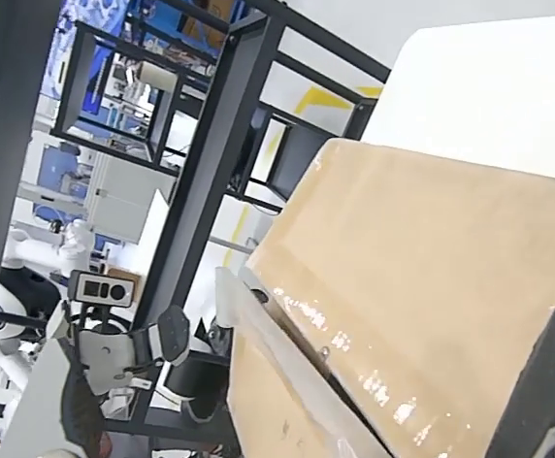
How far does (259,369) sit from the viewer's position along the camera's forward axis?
0.32 m

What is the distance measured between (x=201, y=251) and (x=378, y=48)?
133.7cm

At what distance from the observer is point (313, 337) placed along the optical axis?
0.836ft

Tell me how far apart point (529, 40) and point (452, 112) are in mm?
99

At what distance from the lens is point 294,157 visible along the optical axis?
76.55 inches

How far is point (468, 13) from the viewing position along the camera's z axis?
139.4cm

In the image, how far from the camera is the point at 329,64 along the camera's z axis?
86.06 inches

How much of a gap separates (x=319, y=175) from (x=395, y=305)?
0.15 meters

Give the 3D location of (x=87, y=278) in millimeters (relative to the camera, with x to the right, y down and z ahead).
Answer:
(-204, 61, 533)

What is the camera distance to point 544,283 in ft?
0.49

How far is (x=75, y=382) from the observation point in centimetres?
10.5

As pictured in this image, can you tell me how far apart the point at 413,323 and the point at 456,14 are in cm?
149.9

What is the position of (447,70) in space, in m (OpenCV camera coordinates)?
(0.190, -0.172, 0.531)

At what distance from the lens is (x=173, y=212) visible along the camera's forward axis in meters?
1.01

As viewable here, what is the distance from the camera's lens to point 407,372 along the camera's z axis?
0.19 metres

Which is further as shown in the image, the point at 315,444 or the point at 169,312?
the point at 169,312

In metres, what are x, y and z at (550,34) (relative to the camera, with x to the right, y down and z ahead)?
(0.236, -0.167, 0.402)

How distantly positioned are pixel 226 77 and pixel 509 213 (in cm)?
87.9
